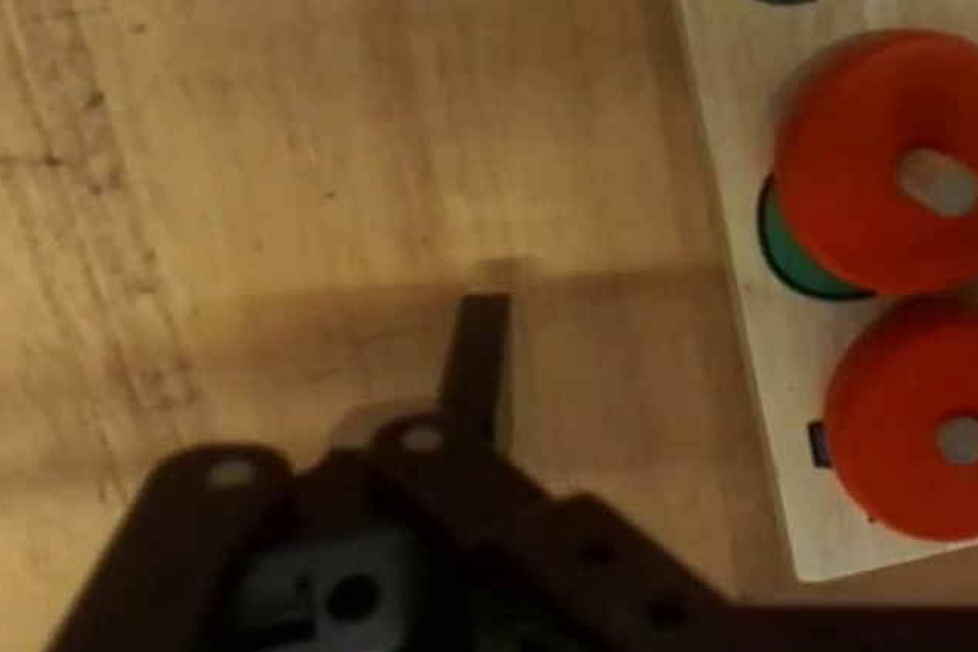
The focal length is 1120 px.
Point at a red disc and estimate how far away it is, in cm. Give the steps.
Pixel: (937, 365)
Edges: (918, 301), (954, 541)
Span in the image = √((954 - 918)² + (541 - 301)²) = 243 px
True span ≈ 3.6 cm
Distance = focal length × true span / span in the image = 1120 × 3.6 / 243 = 16.6 cm
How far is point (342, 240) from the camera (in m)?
0.174
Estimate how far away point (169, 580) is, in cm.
9.5
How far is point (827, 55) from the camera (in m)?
0.167
